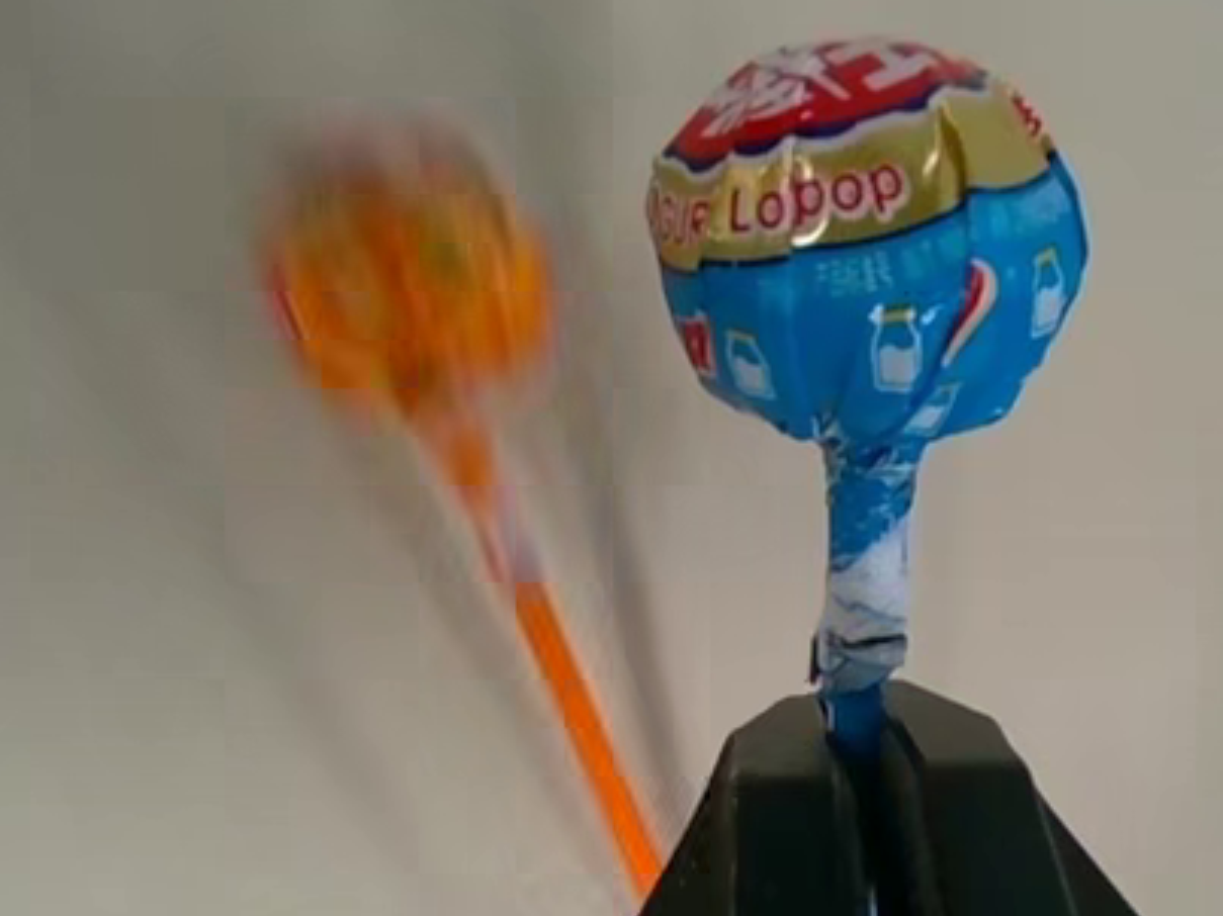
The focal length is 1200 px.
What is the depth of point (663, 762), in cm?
14.7
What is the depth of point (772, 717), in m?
0.091
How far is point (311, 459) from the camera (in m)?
0.136
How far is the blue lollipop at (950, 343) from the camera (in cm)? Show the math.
Physical size ~ 2.6 cm
Edge pixels: (761, 418), (1077, 294)
Apparent size = sqrt((1077 - 761)**2 + (418 - 294)**2) = 339 px
Distance from the camera = focal length * physical size / apparent size = 1200 * 2.6 / 339 = 9.2 cm
